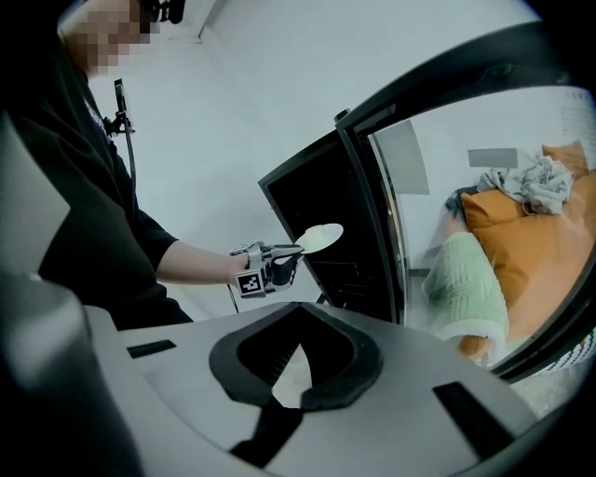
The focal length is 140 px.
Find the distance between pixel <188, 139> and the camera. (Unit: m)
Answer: About 0.550 m
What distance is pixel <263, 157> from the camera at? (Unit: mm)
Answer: About 851 mm
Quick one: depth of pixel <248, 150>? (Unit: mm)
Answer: About 785 mm
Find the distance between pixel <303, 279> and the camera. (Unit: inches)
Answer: About 39.5 in
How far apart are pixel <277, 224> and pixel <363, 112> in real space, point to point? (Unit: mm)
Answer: About 808 mm
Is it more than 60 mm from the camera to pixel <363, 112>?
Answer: Yes
